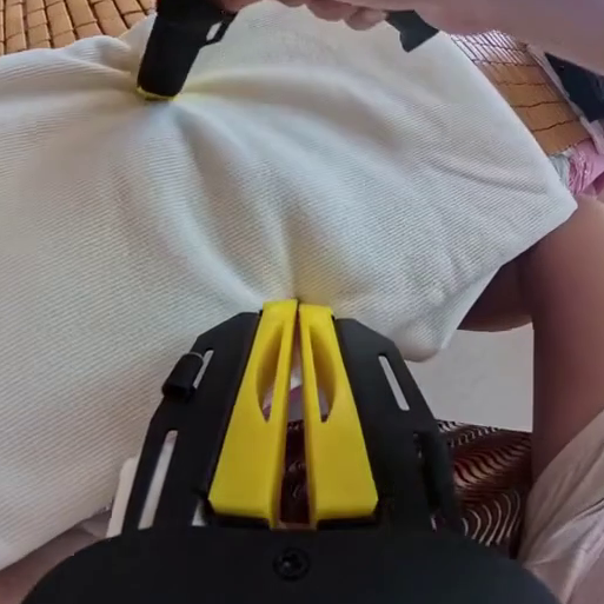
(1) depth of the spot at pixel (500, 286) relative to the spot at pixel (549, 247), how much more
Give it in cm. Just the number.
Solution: 10.2
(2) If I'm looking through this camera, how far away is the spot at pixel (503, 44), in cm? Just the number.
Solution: 46.5
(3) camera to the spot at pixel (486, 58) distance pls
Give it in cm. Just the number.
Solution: 41.5
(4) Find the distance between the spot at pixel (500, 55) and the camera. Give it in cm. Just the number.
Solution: 44.0
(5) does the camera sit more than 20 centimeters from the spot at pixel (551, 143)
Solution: Yes.
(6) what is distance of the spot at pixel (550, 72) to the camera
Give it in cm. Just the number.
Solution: 48.1
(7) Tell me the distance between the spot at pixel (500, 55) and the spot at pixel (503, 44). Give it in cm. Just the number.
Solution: 7.7
